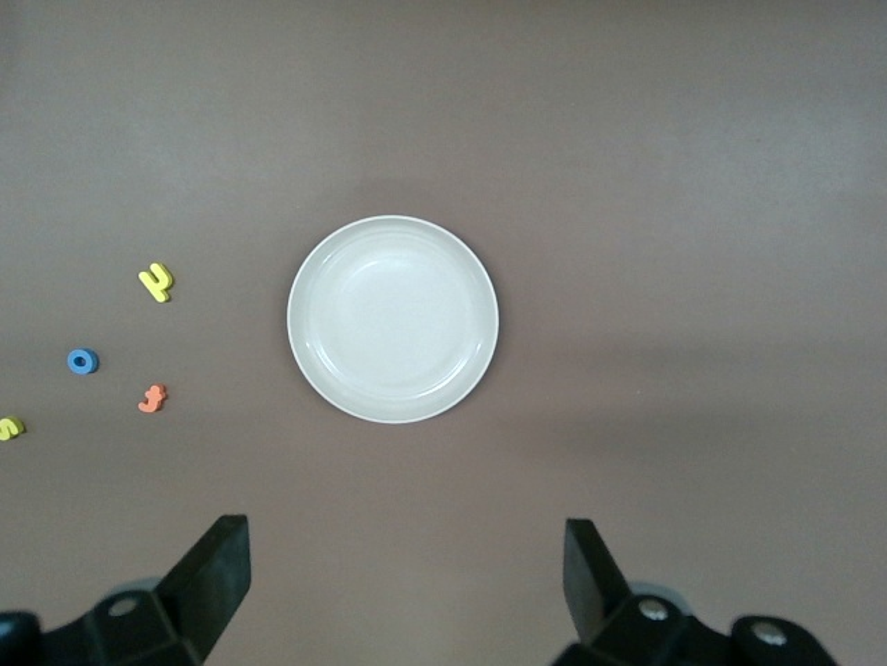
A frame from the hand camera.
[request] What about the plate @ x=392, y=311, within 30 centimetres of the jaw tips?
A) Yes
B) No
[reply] B) No
